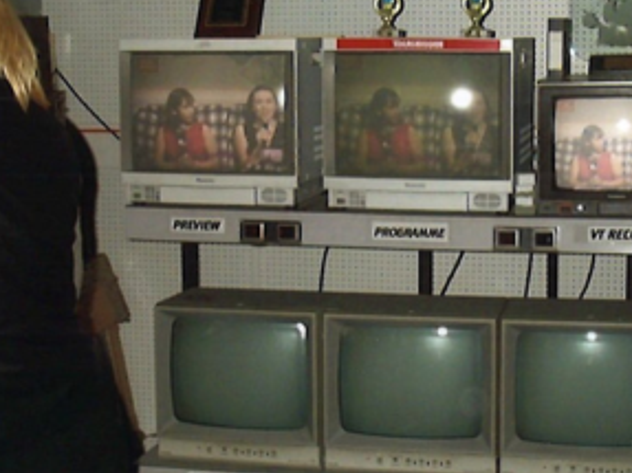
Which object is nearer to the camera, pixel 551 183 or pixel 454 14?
pixel 551 183

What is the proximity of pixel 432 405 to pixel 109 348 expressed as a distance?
1397mm

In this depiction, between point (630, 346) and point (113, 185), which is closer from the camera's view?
point (630, 346)

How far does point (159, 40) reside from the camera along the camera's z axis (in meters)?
3.75

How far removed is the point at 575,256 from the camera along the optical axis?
4297 millimetres

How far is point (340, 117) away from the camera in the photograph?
12.1 ft

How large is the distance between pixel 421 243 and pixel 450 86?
0.45 metres

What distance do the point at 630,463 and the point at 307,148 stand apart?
1.30 m

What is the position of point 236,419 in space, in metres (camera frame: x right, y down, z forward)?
(-0.24, 0.54, 3.78)

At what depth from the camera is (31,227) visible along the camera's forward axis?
211 centimetres

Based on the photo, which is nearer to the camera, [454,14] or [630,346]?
[630,346]

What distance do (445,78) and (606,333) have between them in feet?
2.79

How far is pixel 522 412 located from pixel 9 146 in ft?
6.49

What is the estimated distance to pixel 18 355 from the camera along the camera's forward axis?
2082 mm

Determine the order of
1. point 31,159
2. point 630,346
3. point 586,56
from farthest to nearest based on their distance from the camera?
point 586,56
point 630,346
point 31,159

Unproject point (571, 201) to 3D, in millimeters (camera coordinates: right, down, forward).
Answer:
(718, -99, 3548)

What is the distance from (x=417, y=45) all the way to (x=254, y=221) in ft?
2.30

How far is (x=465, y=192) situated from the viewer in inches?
143

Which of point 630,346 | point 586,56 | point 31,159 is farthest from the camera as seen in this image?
point 586,56

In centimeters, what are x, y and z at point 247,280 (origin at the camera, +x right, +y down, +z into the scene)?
(-24, 16, 456)

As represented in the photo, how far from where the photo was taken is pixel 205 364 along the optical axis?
3.77 meters

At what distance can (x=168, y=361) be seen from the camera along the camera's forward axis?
3.80 metres

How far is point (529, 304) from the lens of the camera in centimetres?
376
